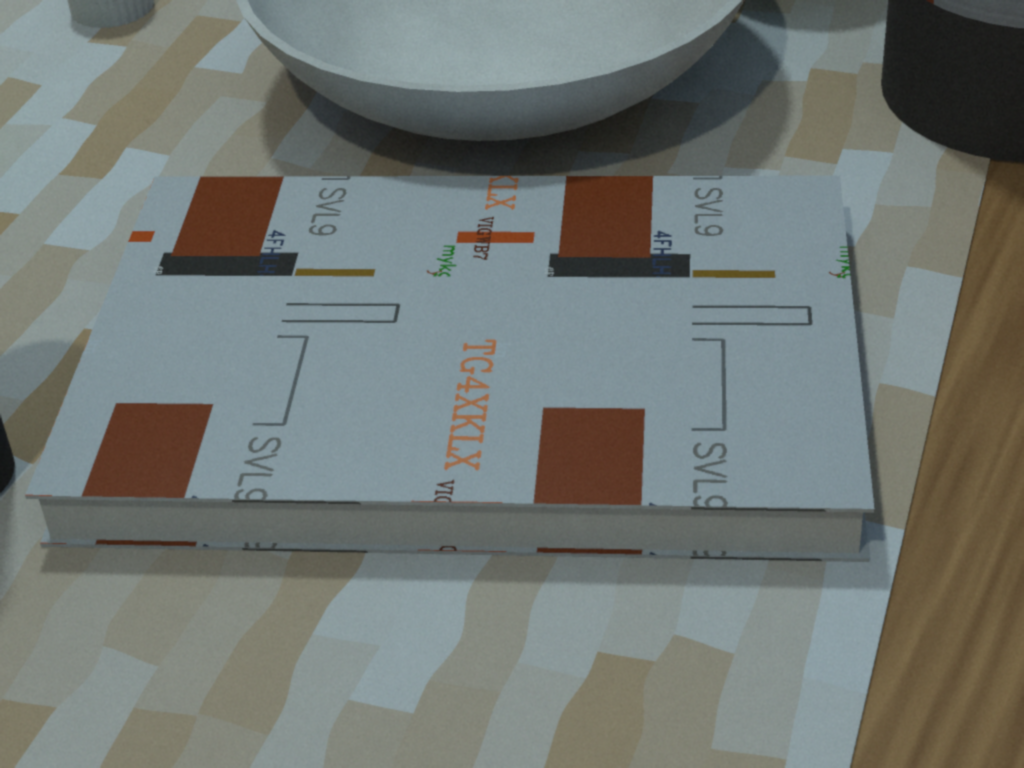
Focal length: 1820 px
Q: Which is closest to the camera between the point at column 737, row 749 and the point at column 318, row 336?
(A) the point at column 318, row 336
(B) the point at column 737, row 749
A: (B)
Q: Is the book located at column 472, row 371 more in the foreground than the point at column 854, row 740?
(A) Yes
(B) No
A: (B)
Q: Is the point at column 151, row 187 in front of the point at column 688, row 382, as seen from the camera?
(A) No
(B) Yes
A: (A)
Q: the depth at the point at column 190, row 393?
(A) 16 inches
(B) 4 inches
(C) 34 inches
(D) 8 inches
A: (A)
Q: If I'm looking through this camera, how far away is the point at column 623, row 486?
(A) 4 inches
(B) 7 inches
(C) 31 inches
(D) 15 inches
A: (D)
